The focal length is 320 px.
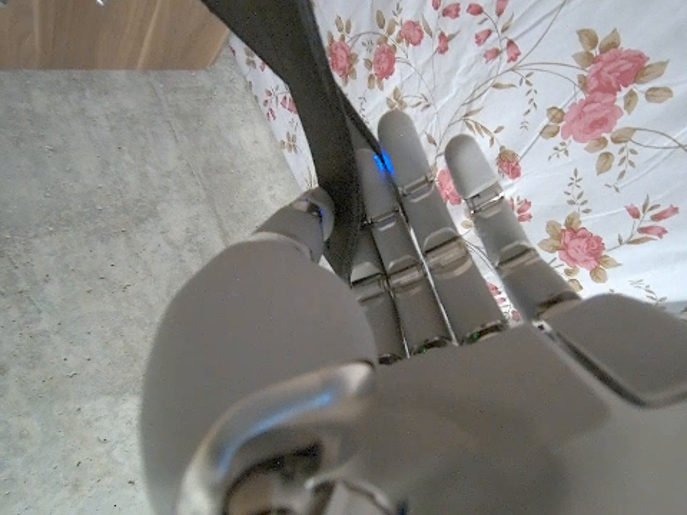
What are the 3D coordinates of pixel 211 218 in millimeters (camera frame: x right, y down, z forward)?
(-311, -84, 781)

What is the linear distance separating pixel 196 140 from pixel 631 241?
2.808ft

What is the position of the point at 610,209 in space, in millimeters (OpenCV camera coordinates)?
(330, -54, 372)

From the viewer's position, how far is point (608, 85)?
34.6 centimetres

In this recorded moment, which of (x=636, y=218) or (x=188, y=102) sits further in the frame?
(x=188, y=102)

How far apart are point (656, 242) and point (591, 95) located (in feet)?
0.575

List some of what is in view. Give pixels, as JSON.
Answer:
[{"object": "dark strap", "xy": [294, 83]}]

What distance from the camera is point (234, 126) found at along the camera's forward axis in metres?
0.859

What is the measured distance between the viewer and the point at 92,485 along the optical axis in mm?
568

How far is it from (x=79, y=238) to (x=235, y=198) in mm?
311

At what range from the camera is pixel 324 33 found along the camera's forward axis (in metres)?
0.612

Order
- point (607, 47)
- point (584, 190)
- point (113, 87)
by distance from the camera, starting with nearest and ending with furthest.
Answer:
point (607, 47), point (584, 190), point (113, 87)

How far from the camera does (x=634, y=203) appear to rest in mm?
353

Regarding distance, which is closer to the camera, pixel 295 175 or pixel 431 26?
pixel 431 26

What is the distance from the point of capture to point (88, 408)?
0.591 meters

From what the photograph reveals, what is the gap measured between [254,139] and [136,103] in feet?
0.838

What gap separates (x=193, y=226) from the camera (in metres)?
0.756

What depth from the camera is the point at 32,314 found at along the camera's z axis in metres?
0.586
